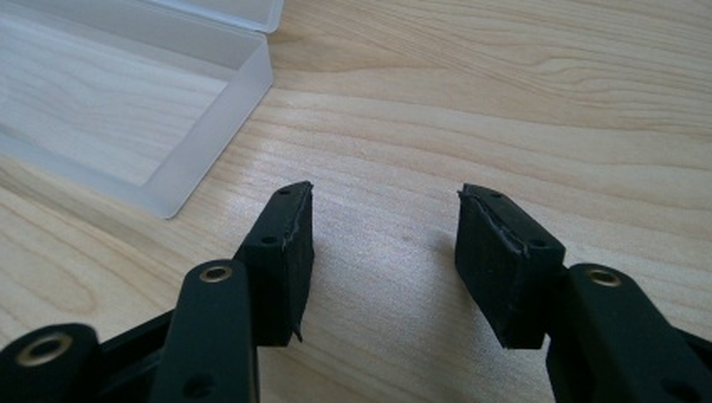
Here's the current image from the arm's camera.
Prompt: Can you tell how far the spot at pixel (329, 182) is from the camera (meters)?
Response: 0.122 m or so.

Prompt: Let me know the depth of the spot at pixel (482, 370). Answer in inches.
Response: That's 3.7 in.

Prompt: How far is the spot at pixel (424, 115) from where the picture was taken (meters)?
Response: Approximately 0.138 m.

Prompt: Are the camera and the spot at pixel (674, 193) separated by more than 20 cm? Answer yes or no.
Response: no

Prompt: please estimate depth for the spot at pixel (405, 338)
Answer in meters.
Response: It's about 0.098 m away.

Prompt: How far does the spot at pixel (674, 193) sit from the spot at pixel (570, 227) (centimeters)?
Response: I get 4.1 cm.

